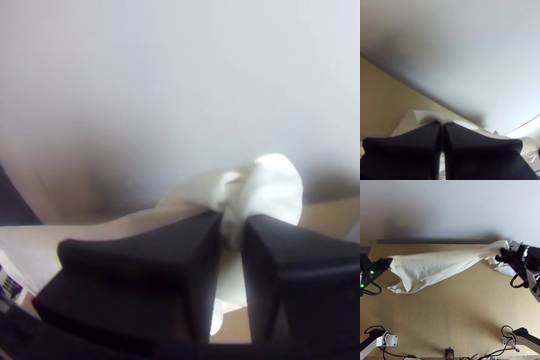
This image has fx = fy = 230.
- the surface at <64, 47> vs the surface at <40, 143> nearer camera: the surface at <64, 47>
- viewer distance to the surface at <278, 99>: 46.2 centimetres
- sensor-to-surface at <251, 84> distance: 46.1 centimetres
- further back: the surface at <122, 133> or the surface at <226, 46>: the surface at <122, 133>
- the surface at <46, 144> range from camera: 85.6 centimetres
